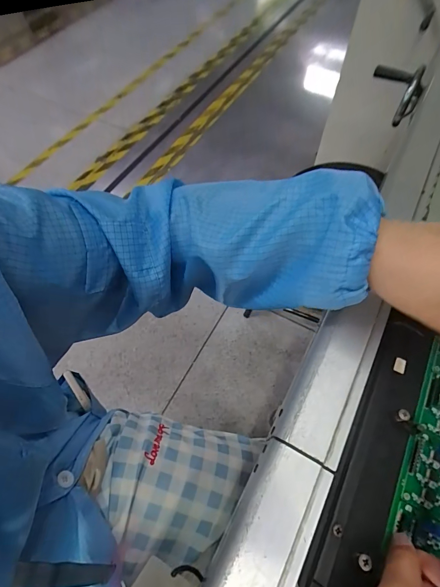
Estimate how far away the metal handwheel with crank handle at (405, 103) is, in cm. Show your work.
Endpoints: (393, 68), (393, 127)
Actual span: about 10.7 cm
Apparent span = 127 - 68 = 59 px
Focal length: about 320 px
Distance from the camera = focal length * actual span / apparent span = 320 * 10.7 / 59 = 58.0 cm
